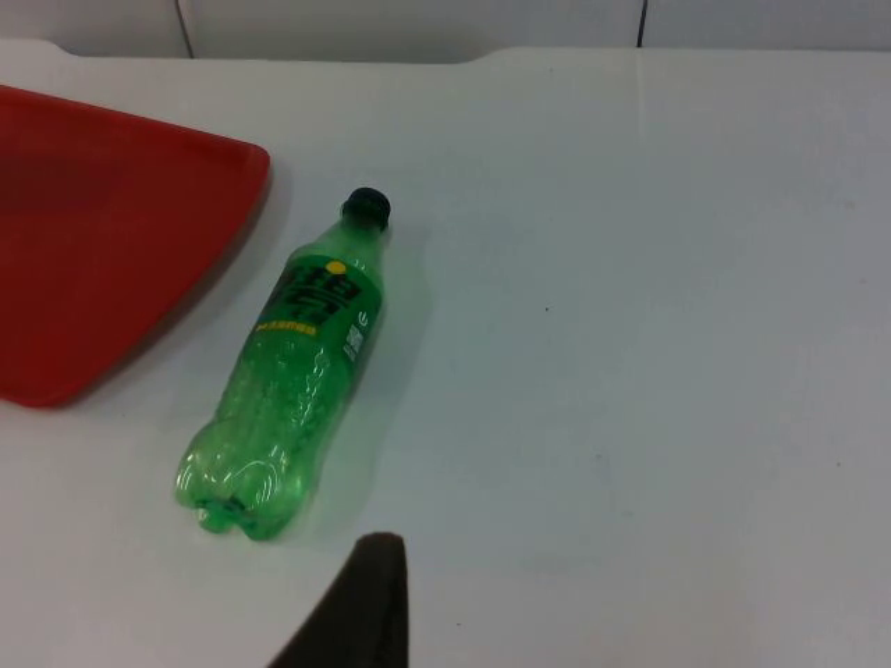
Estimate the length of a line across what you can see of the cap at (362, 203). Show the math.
Real size ≈ 2.8 cm
Edges: (348, 197), (388, 214)
Apparent size = √((388 - 348)² + (214 - 197)²) = 43 px
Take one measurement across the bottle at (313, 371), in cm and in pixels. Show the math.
Real size ≈ 6.1 cm
Edges: (248, 337), (349, 390)
Apparent size = √((349 - 248)² + (390 - 337)²) = 114 px
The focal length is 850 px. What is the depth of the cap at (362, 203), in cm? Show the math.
Distance from the camera = focal length · real size / apparent size = 850 · 2.8 / 43 = 55.3 cm
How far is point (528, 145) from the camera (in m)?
0.643
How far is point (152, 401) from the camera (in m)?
0.495
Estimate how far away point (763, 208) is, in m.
0.583
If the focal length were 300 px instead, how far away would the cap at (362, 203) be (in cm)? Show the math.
Distance from the camera = focal length · real size / apparent size = 300 · 2.8 / 43 = 19.5 cm
